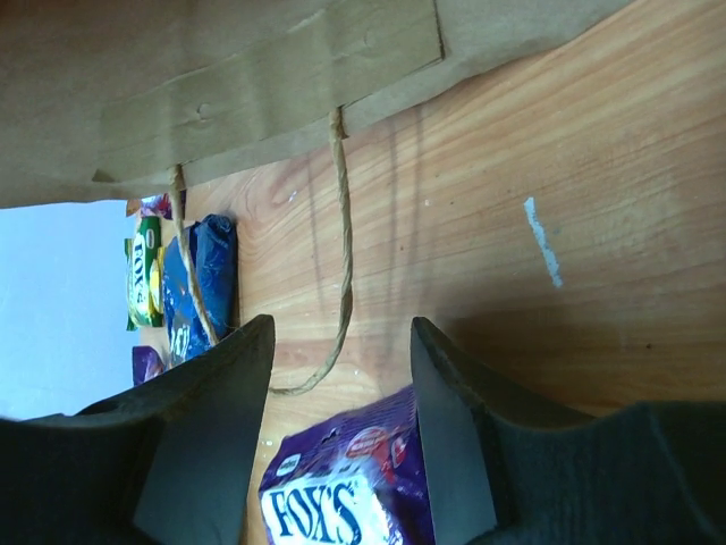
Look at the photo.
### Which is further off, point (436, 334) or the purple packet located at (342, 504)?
The purple packet located at (342, 504).

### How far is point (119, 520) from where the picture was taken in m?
0.060 m.

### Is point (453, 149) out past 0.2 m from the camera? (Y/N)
N.

